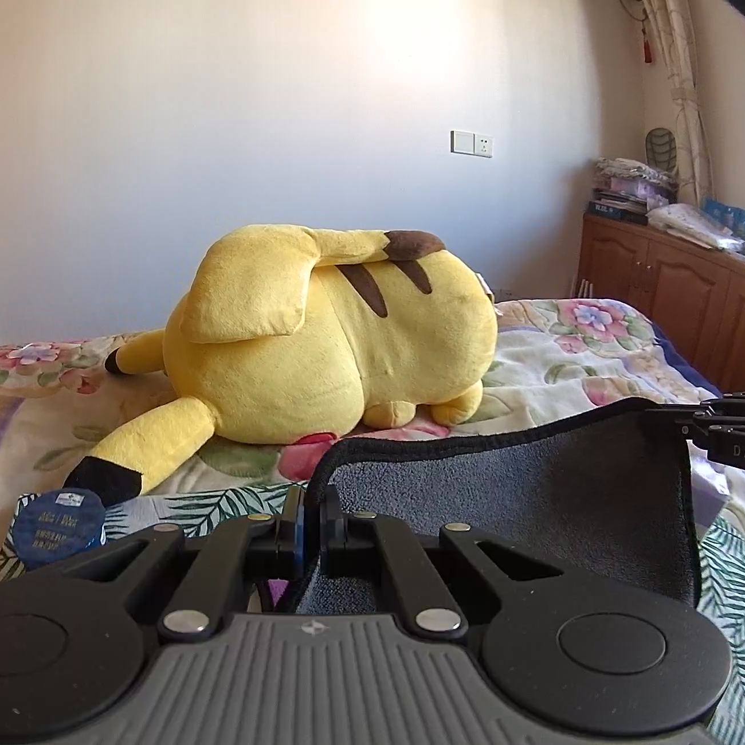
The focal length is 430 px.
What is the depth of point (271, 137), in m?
1.16
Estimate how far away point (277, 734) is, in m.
0.04
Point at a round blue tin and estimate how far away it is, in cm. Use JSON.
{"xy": [59, 528], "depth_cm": 22.0}
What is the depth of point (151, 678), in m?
0.04
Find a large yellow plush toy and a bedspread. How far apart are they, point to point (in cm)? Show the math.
Large yellow plush toy: at (334, 338), depth ≈ 42.0 cm
Bedspread: at (598, 350), depth ≈ 65.4 cm
Difference in the image plane ≈ 50.0 cm
Depth difference = 65.4 - 42.0 = 23.4 cm
Distance = √(difference in the image plane² + depth difference²) = √(50.0² + 23.4²) = 55.2 cm
